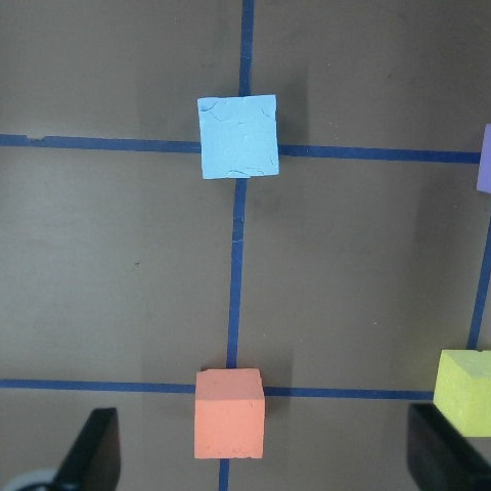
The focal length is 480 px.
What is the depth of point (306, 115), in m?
0.414
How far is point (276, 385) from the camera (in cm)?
47.6
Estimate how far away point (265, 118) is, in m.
0.357
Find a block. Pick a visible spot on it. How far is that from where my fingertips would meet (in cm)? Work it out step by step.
Where the fingertips would meet: at (260, 416), depth ≈ 16.0 cm
Block: at (228, 427), depth ≈ 41.8 cm
Forward = object depth - fingertip depth = 41.8 - 16.0 = 25.8 cm
Right of the fingertips ≈ -0.9 cm
Down from the fingertips ≈ 10.2 cm
Straight-line distance = √(forward² + right² + down²) = √(25.8² + (-0.9)² + 10.2²) = 27.8 cm
